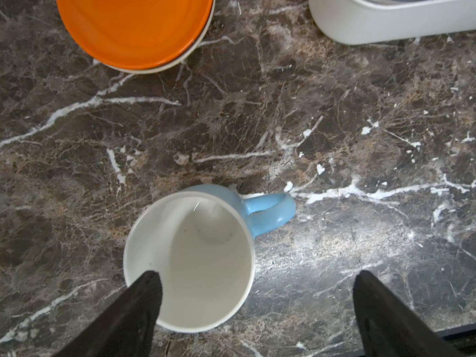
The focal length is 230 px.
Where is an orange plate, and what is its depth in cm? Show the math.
Location: (135, 4)
Edges: (59, 12), (209, 12)
Size in pixels = 209 − 59 = 150 px
True size ≈ 14.2 cm
Depth = focal length × true size / size in pixels = 230 × 14.2 / 150 = 21.8 cm
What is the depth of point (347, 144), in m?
0.245
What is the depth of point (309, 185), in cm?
24.5
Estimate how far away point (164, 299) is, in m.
0.152
